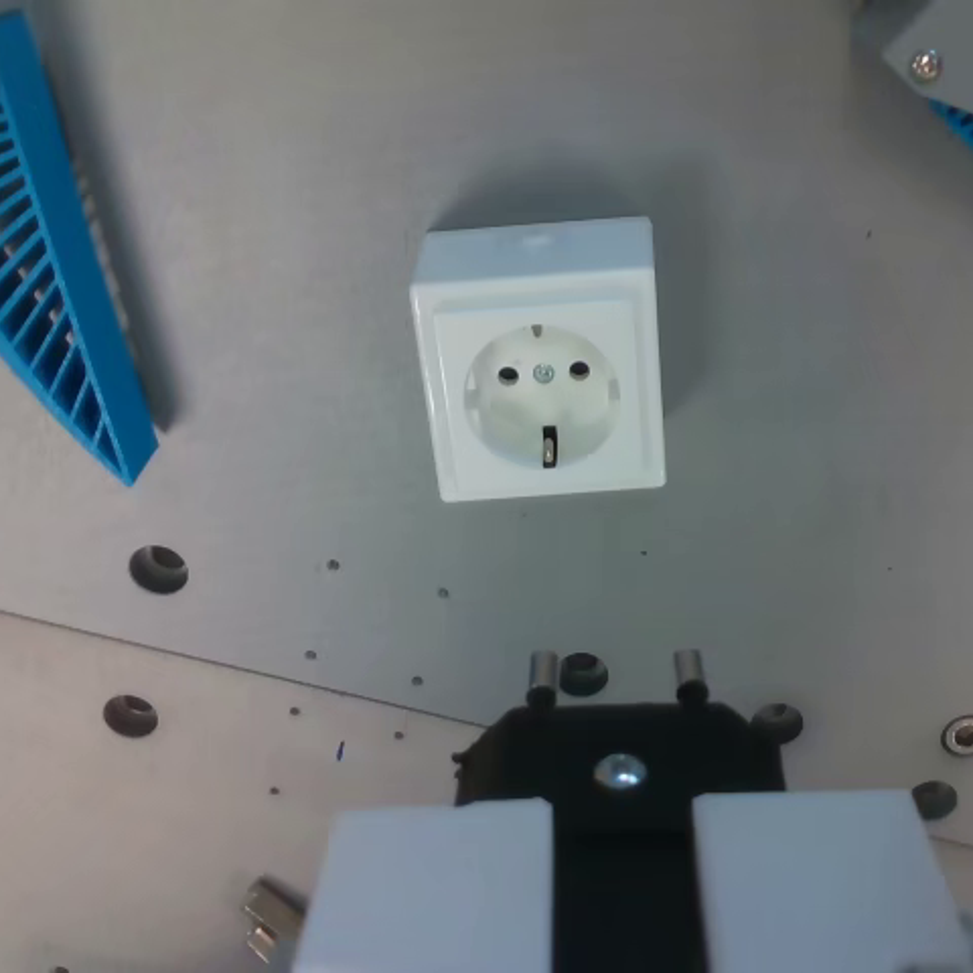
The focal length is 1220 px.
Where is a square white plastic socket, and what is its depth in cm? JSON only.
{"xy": [536, 315], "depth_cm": 29.9}
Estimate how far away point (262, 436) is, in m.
0.37
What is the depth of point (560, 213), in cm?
33.9
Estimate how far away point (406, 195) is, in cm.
33.7
